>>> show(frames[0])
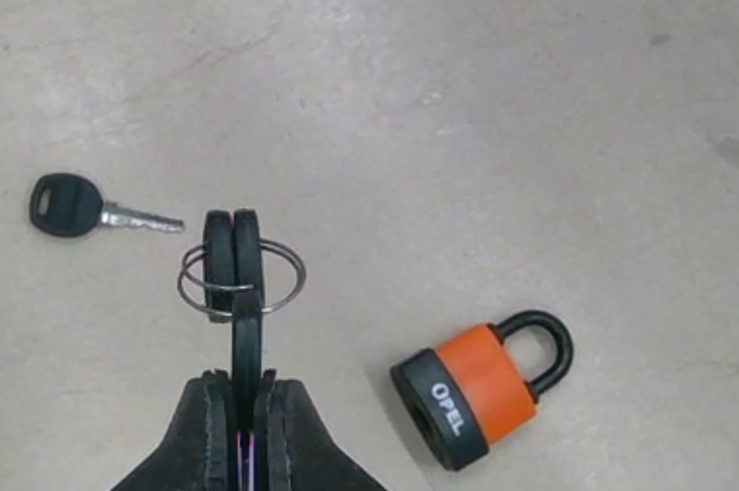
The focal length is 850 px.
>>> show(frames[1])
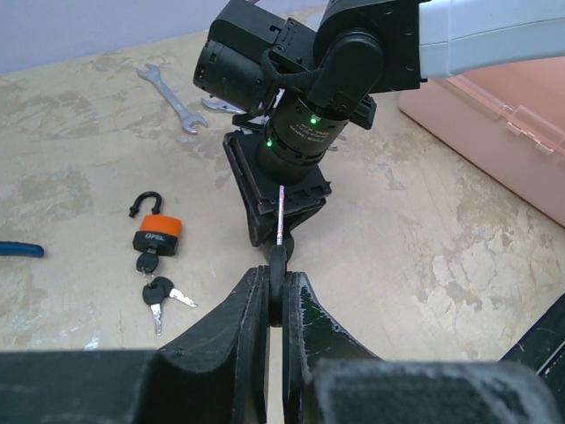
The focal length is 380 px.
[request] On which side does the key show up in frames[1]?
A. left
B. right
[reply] A
